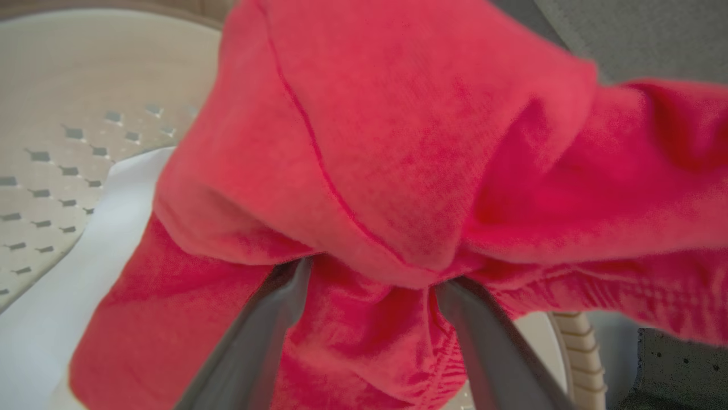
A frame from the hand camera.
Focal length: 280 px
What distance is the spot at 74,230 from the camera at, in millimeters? 120 mm or so.
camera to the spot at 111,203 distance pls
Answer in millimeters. It's 124 mm away.
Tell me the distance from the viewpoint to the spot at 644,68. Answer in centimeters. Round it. Roughly 17 cm.
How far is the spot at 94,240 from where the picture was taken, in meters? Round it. Somewhere near 0.12 m.
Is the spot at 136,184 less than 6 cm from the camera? No.
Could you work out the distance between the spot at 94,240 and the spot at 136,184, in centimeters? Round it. Roughly 3 cm.
